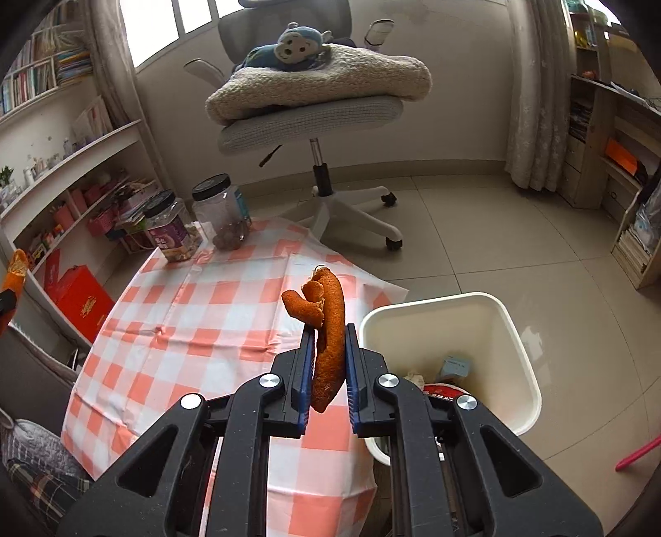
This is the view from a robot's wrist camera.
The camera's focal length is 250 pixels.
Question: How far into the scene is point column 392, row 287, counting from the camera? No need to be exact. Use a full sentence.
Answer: The photo places point column 392, row 287 at a depth of 48 centimetres.

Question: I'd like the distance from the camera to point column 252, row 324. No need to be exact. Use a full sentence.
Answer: Point column 252, row 324 has a depth from the camera of 39 centimetres.

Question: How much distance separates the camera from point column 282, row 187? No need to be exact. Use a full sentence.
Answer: The camera sees point column 282, row 187 at a depth of 139 centimetres.

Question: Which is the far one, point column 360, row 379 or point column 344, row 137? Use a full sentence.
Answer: Of point column 360, row 379 and point column 344, row 137, the camera is farther from point column 344, row 137.

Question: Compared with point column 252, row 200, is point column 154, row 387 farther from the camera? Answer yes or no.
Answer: no

